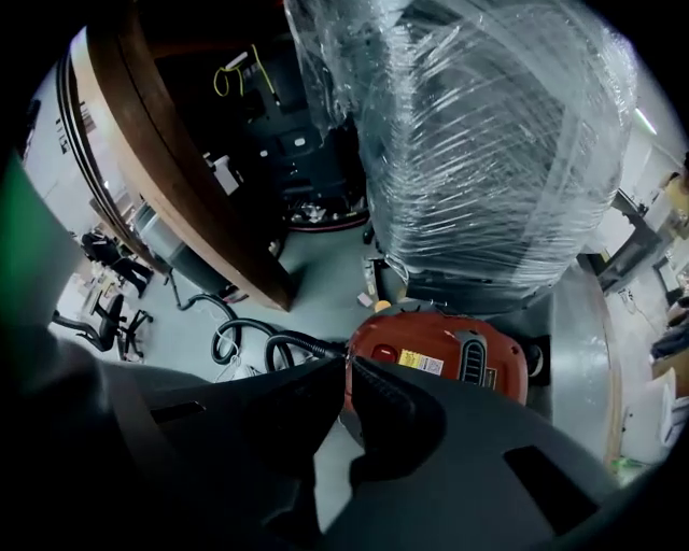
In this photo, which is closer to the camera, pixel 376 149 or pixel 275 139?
pixel 376 149

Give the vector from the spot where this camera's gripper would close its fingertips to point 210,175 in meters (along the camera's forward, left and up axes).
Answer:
(0.260, 0.412, 0.369)

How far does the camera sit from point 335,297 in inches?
30.96

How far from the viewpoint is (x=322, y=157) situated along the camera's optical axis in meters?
0.74

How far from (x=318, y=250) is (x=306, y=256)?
0.08 metres

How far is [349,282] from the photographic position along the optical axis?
0.81 m

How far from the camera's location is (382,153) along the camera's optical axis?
0.885 feet

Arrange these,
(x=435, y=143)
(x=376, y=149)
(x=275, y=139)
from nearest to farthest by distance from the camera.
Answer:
(x=435, y=143) → (x=376, y=149) → (x=275, y=139)

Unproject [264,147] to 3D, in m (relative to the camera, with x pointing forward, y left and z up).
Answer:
(0.708, 0.456, 0.726)

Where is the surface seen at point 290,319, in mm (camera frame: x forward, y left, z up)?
(778, 280, -205)

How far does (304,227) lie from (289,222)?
133 mm

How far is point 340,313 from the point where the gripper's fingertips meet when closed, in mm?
645

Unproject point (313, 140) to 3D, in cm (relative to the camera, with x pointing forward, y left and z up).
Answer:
(66.9, 16.3, 69.5)

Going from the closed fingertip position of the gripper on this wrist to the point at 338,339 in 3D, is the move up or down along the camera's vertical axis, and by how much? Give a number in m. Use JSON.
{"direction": "down", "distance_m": 0.217}

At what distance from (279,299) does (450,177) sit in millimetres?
777

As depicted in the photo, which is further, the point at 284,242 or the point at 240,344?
the point at 284,242

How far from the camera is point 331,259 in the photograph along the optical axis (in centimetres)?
91.3

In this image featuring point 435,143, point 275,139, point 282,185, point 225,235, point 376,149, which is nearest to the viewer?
point 435,143

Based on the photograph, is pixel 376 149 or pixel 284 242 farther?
pixel 284 242

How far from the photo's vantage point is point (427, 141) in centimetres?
19.6

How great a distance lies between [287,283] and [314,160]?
67.7 centimetres

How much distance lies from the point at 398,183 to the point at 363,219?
2.464 feet

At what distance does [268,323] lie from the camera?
0.78 metres

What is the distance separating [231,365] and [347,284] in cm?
73.6

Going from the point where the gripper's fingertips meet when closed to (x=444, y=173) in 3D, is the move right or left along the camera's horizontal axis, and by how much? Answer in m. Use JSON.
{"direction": "right", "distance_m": 0.177}

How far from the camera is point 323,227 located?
104.6cm

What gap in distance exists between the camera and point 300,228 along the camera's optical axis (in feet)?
3.57
